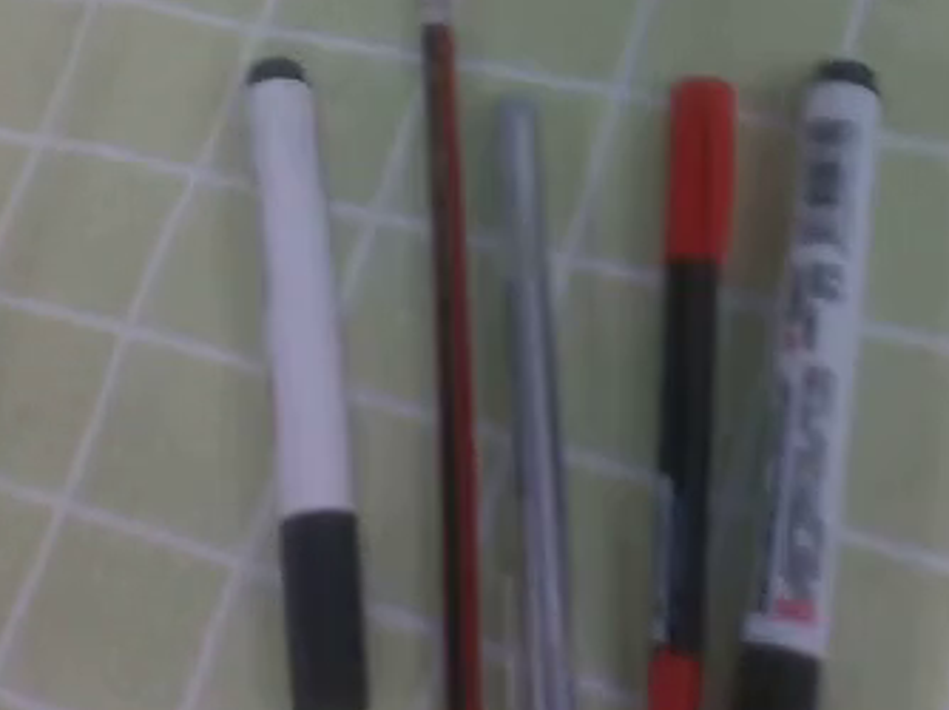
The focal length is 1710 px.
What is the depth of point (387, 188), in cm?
39.0
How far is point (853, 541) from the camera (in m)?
0.324
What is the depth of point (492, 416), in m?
0.356
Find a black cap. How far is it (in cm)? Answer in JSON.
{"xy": [322, 563], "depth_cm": 33.7}
